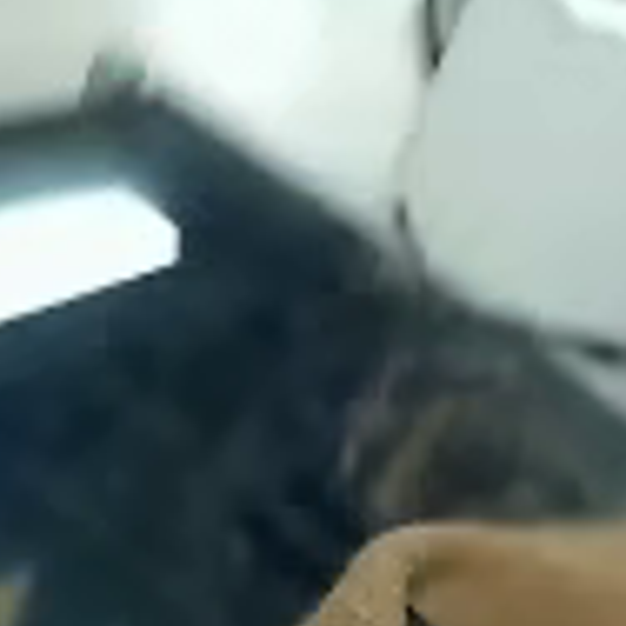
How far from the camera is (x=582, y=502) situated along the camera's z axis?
119.8 cm

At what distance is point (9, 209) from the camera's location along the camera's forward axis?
1247mm

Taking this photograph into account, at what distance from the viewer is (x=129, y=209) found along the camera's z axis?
1.311 metres

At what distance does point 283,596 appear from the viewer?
98.8 cm

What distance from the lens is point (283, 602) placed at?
3.228 feet

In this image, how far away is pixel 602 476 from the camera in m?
1.238

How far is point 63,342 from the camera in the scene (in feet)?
3.703
